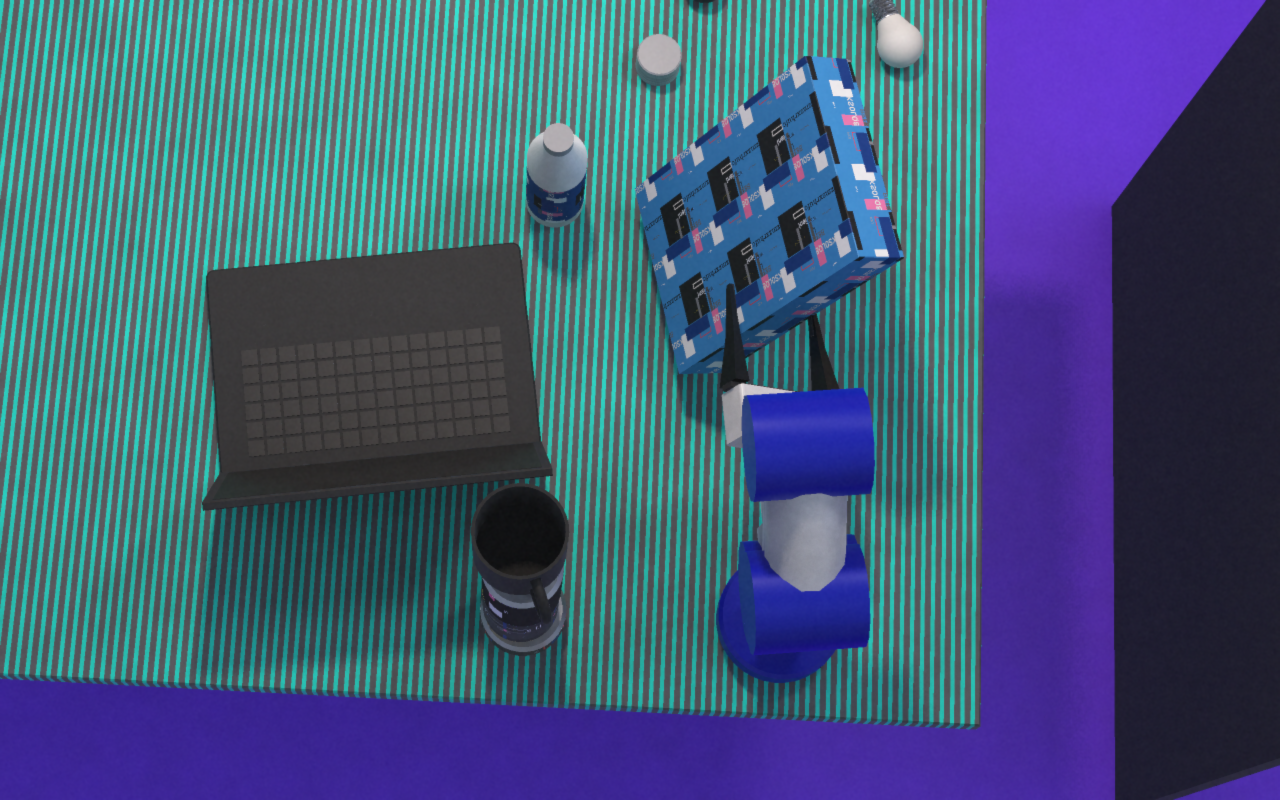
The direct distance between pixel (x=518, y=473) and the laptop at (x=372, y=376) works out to 0.3 m.
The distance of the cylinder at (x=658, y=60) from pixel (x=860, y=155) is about 0.4 m.
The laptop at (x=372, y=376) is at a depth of 2.4 m.
